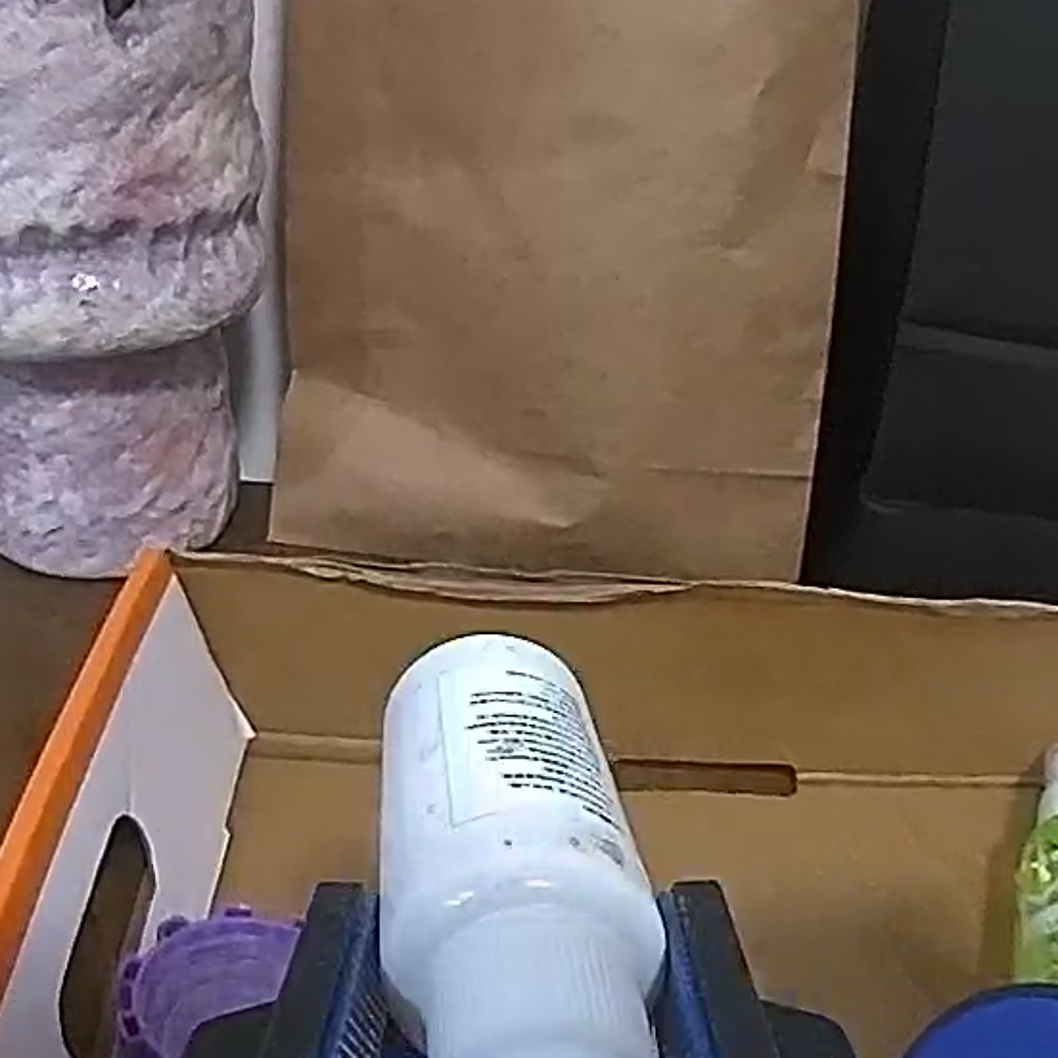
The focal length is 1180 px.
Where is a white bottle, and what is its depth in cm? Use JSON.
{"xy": [516, 894], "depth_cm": 10.5}
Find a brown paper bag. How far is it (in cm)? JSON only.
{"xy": [570, 96], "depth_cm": 37.6}
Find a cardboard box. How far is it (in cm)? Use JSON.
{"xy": [825, 754], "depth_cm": 35.3}
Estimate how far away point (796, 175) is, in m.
0.385
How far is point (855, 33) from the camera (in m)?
0.367
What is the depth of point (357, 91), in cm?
39.1
